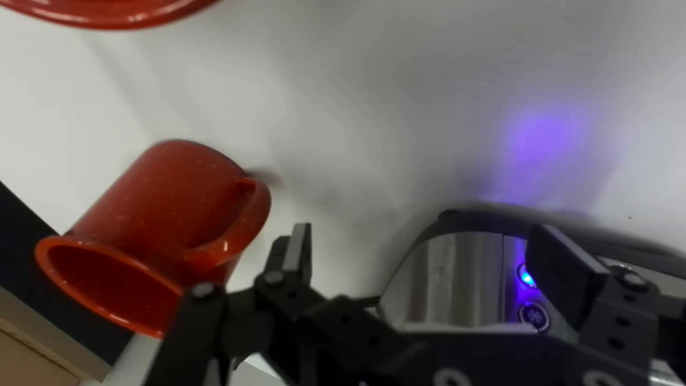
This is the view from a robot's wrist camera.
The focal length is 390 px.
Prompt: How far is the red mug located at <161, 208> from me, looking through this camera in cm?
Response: 18.1cm

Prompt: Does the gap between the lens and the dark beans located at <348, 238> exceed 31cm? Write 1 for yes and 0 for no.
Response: I can't see the dark beans here.

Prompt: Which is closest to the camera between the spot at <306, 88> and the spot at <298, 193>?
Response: the spot at <306, 88>

